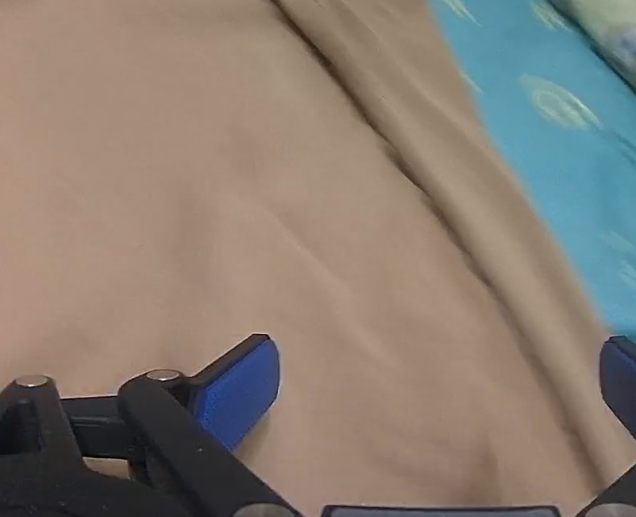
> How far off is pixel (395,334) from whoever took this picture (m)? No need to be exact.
Depth: 0.25 metres.
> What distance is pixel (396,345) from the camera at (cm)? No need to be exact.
Pixel (396,345) sits about 24 centimetres away.
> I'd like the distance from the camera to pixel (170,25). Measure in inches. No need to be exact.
The camera is 13 inches from pixel (170,25).
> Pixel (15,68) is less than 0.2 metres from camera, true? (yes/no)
No
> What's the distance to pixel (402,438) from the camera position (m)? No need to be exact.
0.22 metres.
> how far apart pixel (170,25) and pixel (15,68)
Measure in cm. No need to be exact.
Roughly 10 centimetres in a straight line.
